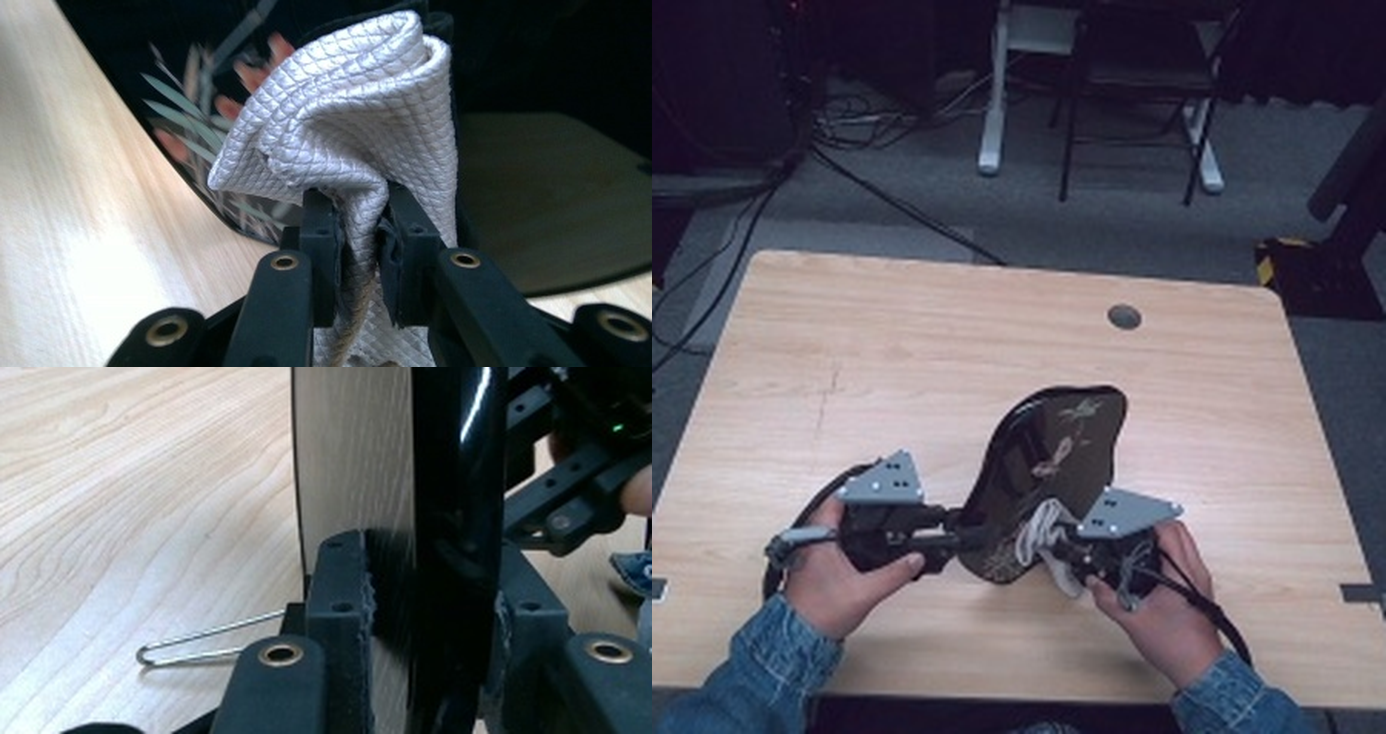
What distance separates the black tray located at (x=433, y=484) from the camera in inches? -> Around 3.0 inches
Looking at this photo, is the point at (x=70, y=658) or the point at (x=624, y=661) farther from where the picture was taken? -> The point at (x=70, y=658)
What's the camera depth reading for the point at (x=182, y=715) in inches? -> Around 8.0 inches
